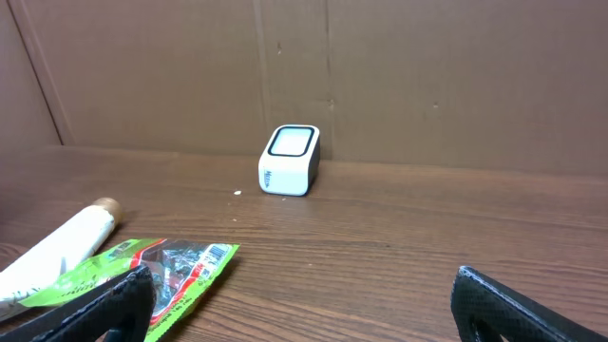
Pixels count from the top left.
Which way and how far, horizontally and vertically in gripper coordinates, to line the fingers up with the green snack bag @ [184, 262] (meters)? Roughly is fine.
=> 0.13 left, then 0.17 down
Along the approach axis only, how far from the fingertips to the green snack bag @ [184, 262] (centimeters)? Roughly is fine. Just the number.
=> 20
